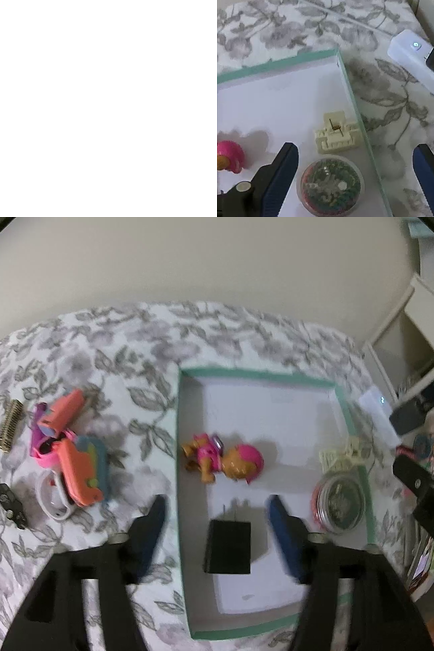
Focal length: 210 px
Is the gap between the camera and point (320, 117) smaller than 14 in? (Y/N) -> Y.
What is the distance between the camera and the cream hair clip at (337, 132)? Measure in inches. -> 8.1 in.
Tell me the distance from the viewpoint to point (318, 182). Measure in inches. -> 7.9 in.
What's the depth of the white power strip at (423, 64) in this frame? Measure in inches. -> 10.0 in.
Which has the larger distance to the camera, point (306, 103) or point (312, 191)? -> Point (306, 103).
